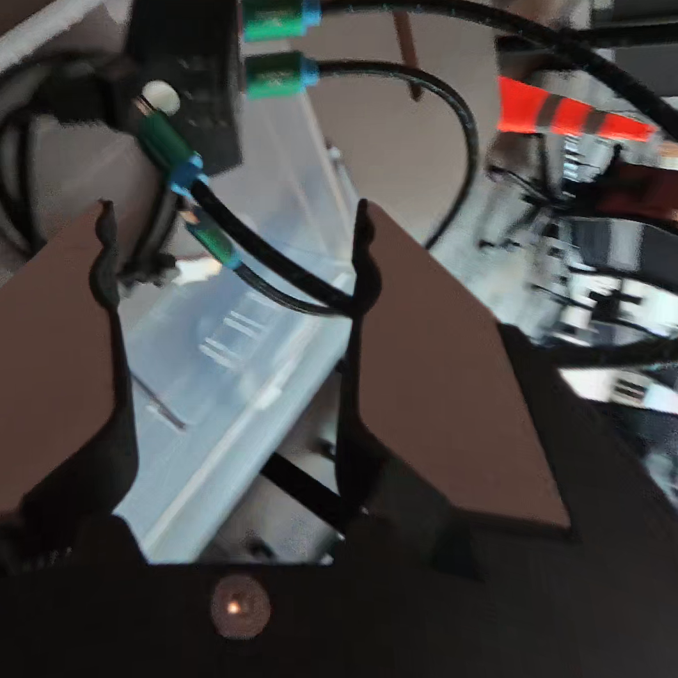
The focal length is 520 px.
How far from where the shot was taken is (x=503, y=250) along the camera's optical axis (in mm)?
3094

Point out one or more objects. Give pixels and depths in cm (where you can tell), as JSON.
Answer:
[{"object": "black switch", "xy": [188, 63], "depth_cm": 18.9}, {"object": "clear plastic tray", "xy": [241, 355]}]

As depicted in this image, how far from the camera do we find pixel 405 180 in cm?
53.4

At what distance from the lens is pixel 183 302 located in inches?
13.38

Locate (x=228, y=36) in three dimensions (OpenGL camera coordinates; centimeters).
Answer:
(-4.4, 12.3, -18.8)

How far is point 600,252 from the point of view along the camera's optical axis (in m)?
2.688

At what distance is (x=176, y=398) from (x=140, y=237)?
0.101 m

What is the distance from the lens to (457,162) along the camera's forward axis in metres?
0.613

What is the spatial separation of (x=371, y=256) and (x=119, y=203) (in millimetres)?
227

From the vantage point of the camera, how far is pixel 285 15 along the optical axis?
0.628ft

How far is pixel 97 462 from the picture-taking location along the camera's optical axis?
0.068m

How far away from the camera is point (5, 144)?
19.1cm

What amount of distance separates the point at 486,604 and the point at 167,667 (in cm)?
3.1

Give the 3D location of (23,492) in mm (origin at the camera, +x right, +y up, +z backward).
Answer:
(-39, -19, -61)
